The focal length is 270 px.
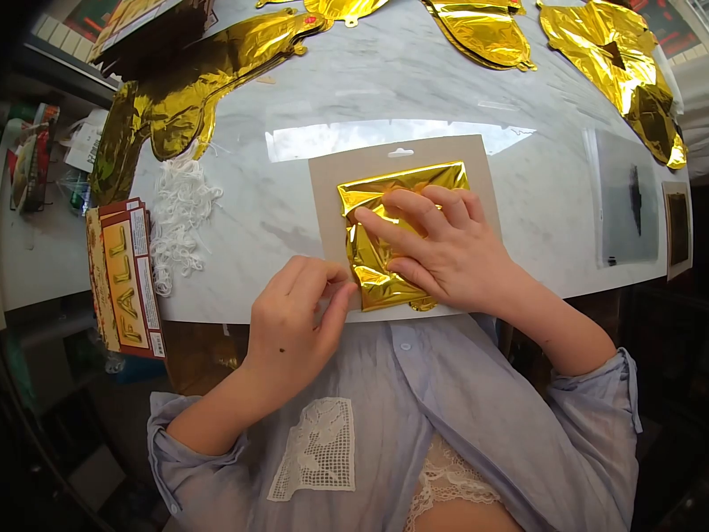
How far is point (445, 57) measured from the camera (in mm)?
248

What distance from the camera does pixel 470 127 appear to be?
25.8cm

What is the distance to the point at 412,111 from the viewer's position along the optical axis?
0.26 metres

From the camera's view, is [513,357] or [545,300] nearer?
[545,300]

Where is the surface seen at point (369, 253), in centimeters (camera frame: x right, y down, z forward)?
(1.5, -1.2, 27.4)

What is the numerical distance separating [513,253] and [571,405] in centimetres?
20.7

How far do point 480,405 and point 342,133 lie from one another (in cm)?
30.5

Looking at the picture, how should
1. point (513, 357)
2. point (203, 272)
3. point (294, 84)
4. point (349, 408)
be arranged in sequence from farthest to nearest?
point (513, 357) → point (203, 272) → point (294, 84) → point (349, 408)

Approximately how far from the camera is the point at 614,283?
10.61 inches

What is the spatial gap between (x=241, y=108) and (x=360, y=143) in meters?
0.16

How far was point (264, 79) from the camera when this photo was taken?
26.2 cm

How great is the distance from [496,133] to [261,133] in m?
0.27

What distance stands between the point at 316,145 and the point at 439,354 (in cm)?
26.6

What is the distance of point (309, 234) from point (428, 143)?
16.0 centimetres

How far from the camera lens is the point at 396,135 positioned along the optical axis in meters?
0.26

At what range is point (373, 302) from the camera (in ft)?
0.91

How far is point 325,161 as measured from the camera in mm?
272

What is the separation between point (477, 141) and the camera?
260 mm

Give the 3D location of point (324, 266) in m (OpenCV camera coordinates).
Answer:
(-0.024, 0.001, 0.216)

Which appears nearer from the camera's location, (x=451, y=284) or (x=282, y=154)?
(x=451, y=284)

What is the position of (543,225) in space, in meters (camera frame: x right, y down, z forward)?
(0.224, -0.048, 0.265)

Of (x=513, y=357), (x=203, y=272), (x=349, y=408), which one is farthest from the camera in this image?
(x=513, y=357)

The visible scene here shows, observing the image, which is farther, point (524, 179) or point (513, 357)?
point (513, 357)
